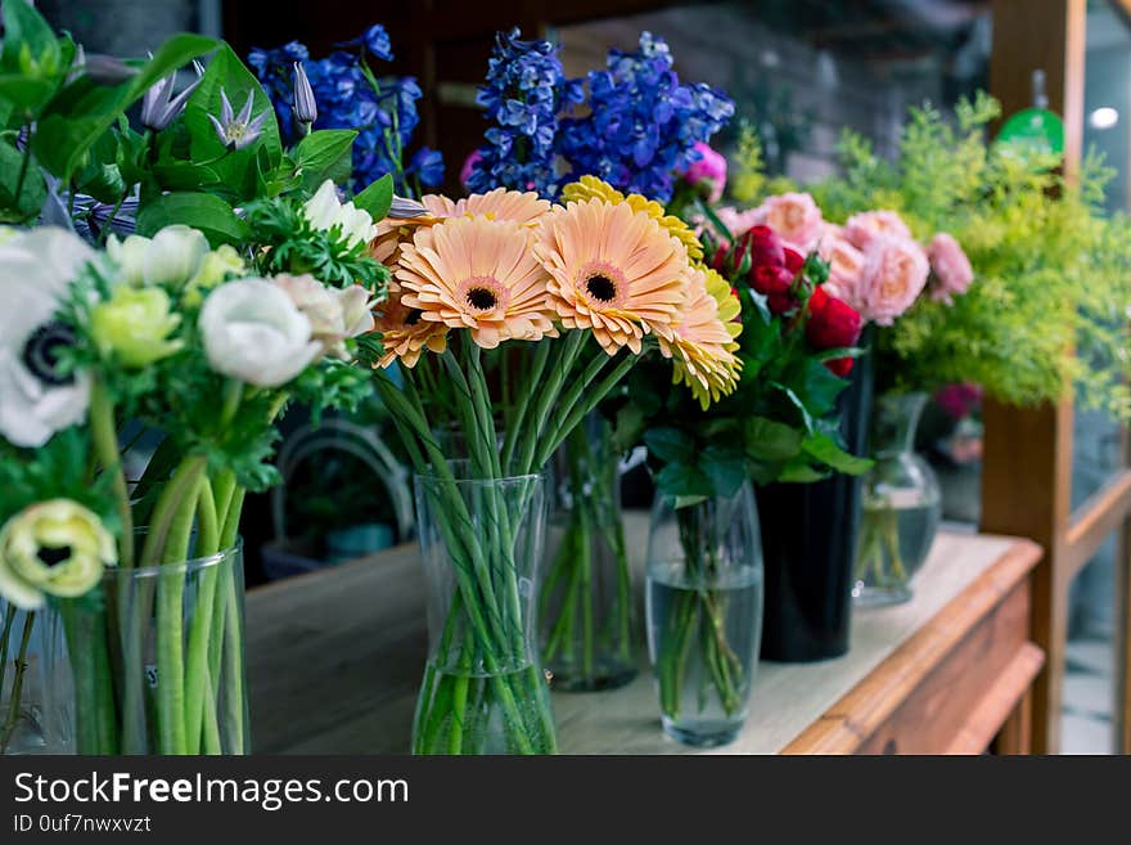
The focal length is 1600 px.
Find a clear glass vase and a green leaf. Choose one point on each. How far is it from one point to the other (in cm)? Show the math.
Clear glass vase: pixel (482, 616), depth: about 112.3 cm
Green leaf: pixel (102, 107), depth: about 89.6 cm
Offset in the image plane: about 37.3 cm
Depth offset = 112.3 - 89.6 = 22.7 cm
Total distance = sqrt(offset in the image plane^2 + depth offset^2) = sqrt(37.3^2 + 22.7^2) = 43.7 cm
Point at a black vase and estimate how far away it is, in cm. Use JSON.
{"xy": [814, 548], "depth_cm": 151.1}
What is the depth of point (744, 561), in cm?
135.7
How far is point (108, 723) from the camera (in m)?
0.938
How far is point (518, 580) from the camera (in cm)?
112.9
